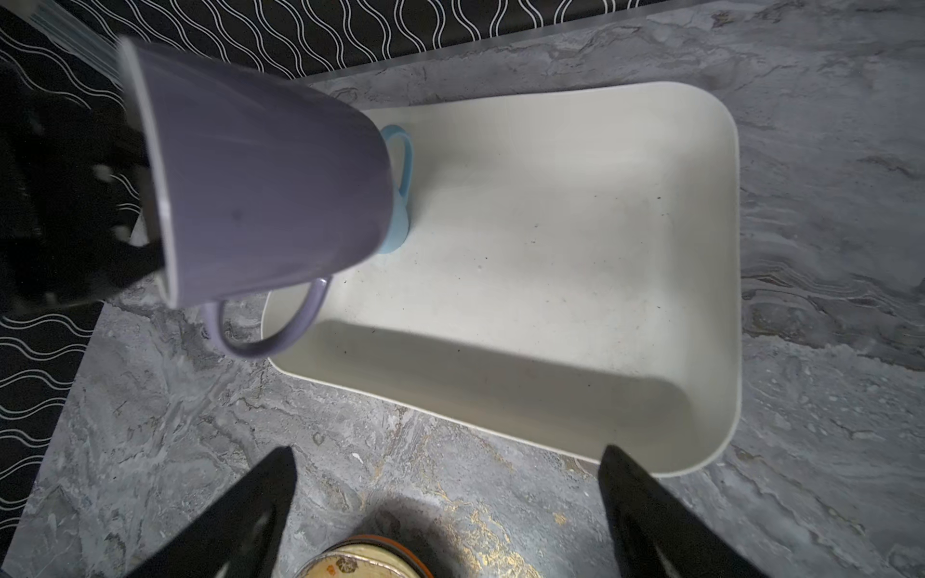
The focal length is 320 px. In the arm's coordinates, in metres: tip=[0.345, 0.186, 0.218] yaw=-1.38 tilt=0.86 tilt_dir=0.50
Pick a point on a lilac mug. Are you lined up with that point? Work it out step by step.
Lilac mug: pixel (268, 195)
Spot straight below the gripper: (510, 430)
Gap right in the image ≈ -0.058 m
Gap up in the image ≈ 0.081 m
Image right, in the arm's axes = (cos(yaw), sin(yaw)) = (cos(-1.38), sin(-1.38)) = (0.190, -0.982)
Image up, in the arm's axes = (-sin(yaw), cos(yaw)) = (0.982, 0.190)
Move = gap right × image right + gap up × image up = -0.058 × (0.190, -0.982) + 0.081 × (0.982, 0.190) = (0.069, 0.072) m
Goal = tip + move = (0.345, 0.186) + (0.069, 0.072) = (0.414, 0.258) m
Distance to move = √(0.069² + 0.072²) = 0.100 m
Lined up (within 0.02 m)? 0.100 ≥ 0.02, so no
